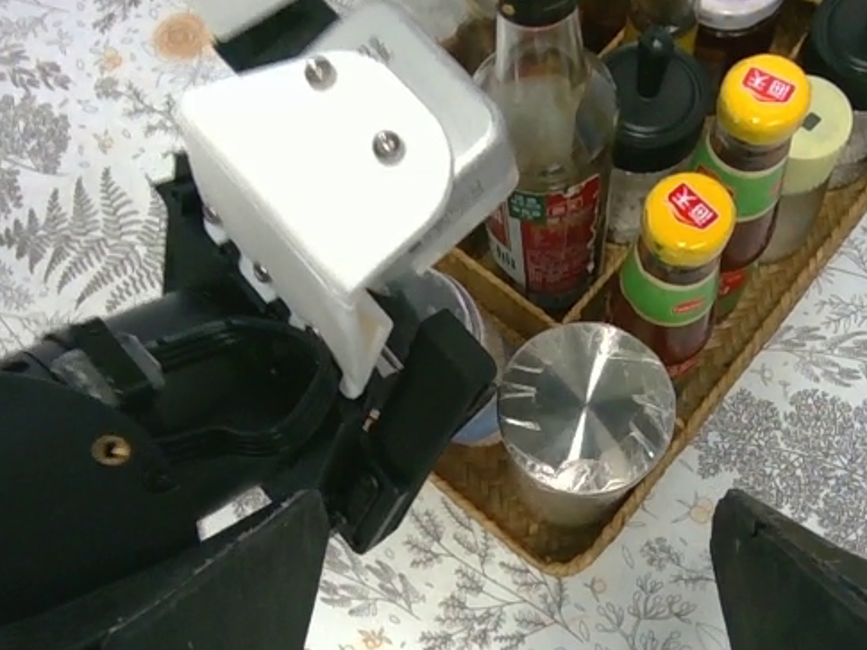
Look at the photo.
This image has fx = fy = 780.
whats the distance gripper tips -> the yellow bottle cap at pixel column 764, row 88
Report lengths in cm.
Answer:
21.3 centimeters
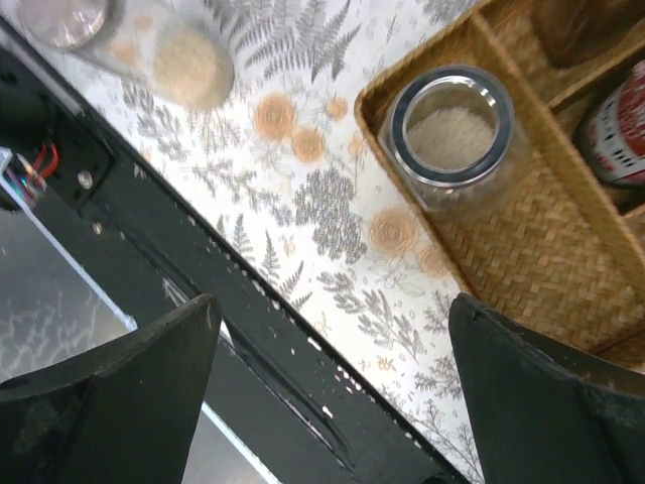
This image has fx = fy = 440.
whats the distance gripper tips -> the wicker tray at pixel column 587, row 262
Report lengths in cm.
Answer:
25.7 centimeters
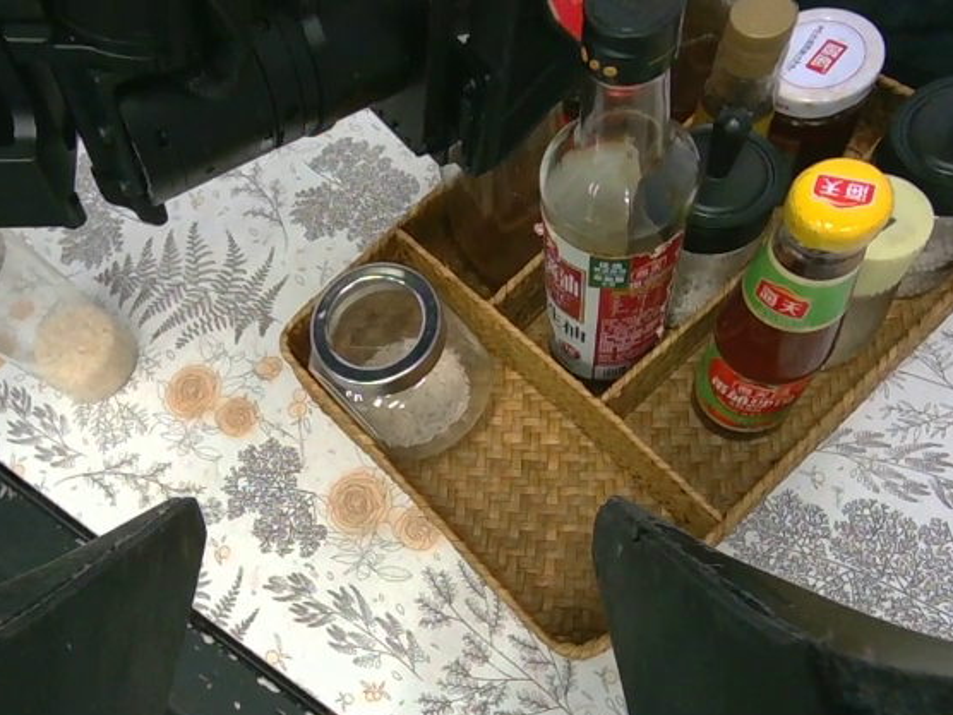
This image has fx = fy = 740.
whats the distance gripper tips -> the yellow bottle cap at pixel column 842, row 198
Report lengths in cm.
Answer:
20.7 centimeters
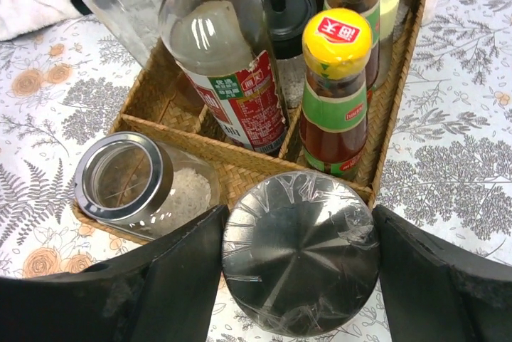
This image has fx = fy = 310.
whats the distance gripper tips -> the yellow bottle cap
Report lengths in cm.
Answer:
8.4 centimeters
